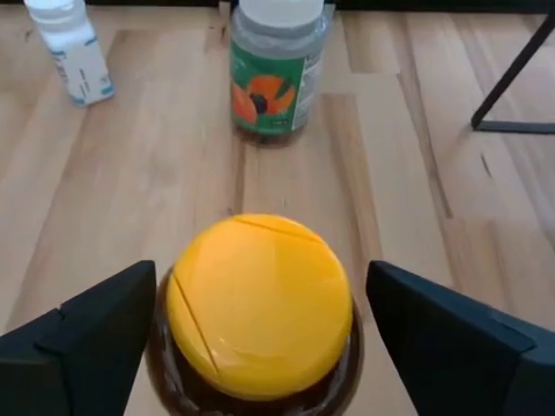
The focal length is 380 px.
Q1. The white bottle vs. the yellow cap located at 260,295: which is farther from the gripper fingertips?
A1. the white bottle

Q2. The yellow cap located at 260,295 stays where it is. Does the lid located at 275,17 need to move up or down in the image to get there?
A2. down

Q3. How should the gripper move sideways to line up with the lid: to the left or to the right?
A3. right

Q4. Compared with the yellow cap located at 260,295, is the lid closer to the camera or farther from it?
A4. farther

